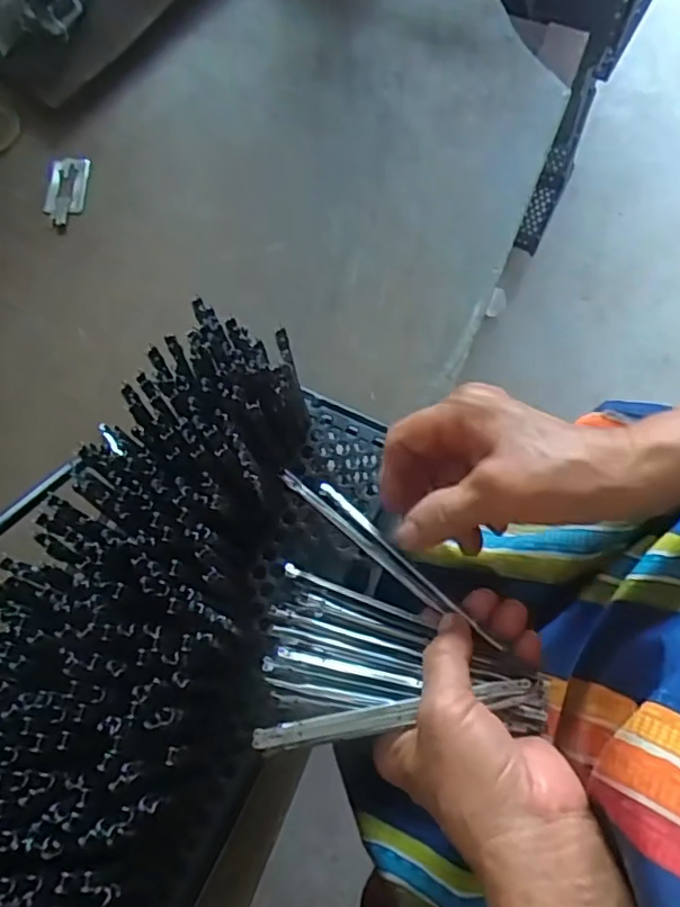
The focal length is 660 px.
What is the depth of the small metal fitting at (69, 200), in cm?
54.2
